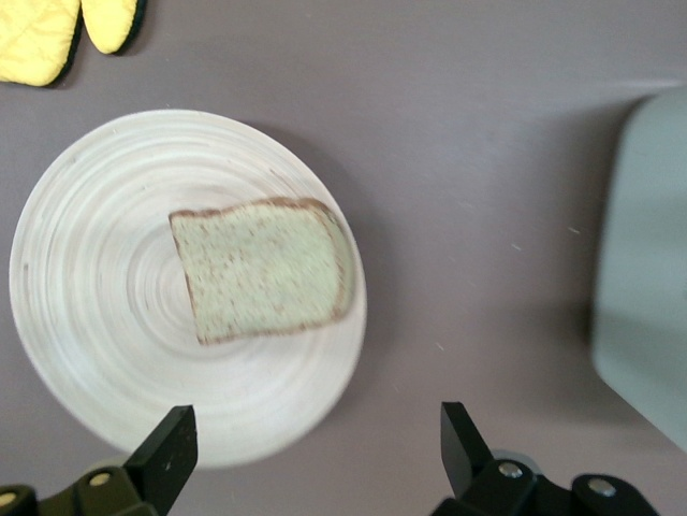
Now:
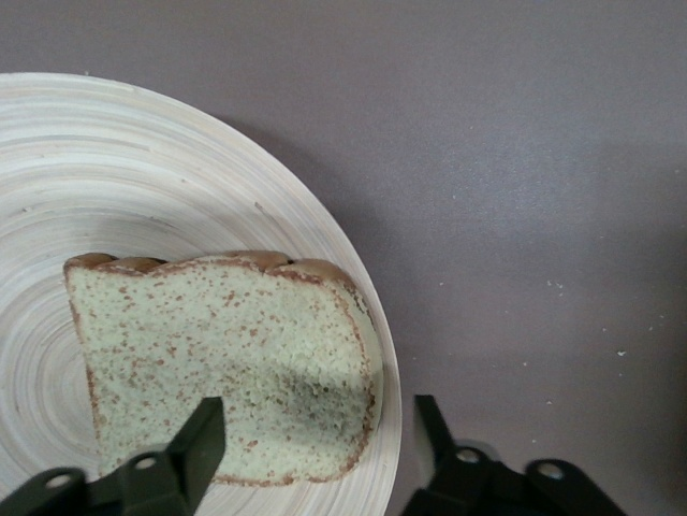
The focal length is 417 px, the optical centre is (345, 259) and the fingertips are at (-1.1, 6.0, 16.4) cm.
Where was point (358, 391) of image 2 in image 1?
[333, 267]
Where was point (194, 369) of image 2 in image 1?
[245, 268]
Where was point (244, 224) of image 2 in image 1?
[265, 182]
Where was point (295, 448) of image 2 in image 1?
[305, 307]
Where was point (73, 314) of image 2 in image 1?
[175, 243]
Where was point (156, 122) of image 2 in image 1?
[212, 129]
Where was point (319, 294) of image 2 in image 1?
[307, 214]
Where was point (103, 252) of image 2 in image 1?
[187, 208]
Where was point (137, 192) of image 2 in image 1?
[204, 171]
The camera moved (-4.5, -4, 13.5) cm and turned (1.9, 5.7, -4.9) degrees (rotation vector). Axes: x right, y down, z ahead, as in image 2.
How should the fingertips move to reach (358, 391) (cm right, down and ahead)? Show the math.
Match in image 1: (333, 267)
Lens distortion: small
Corrected for the turn = (333, 267) rotated by (-1.9, -5.7, 4.9) degrees = (290, 278)
Parallax in y = 278 - 391 = -113 px
Pixels from centre = 278 - 259 = 19 px
Depth = (focal length * move down - pixels from centre * move ahead) / parallax = (417 * (-4) - 19 * 13.5) / (-113) = (-1668 - 256.5) / (-113) = -1924.5 / (-113) = 17.0 cm
Right of the camera = (x - centre x) * depth / focal length = (358 - 345) * 17.0 / 417 = 0.5 cm
Down from the camera = (y - centre y) * depth / focal length = (391 - 259) * 17.0 / 417 = 5.4 cm
From the fingertips = (right, down, depth) - fingertips = (0.5, 5.4, 17.0) - (-1.1, 6.0, 16.4) = (1.6, -0.6, 0.6) cm
Would closing now pinch that exact spot? maybe
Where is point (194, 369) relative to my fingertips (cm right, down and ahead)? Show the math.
Match in image 1: (245, 268)
Lens distortion: small
Corrected for the turn = (245, 268) rotated by (-1.9, -5.7, 4.9) degrees = (199, 272)
Parallax in y = 272 - 369 = -97 px
Pixels from centre = 272 - 259 = 13 px
Depth = (focal length * move down - pixels from centre * move ahead) / parallax = (417 * (-4) - 13 * 13.5) / (-97) = (-1668 - 175.5) / (-97) = -1843.5 / (-97) = 19.0 cm
Right of the camera = (x - centre x) * depth / focal length = (194 - 345) * 19.0 / 417 = -6.9 cm
Down from the camera = (y - centre y) * depth / focal length = (369 - 259) * 19.0 / 417 = 5.0 cm
From the fingertips = (right, down, depth) - fingertips = (-6.9, 5.0, 19.0) - (-1.1, 6.0, 16.4) = (-5.8, -1.0, 2.6) cm
Would closing now pinch that exact spot? no
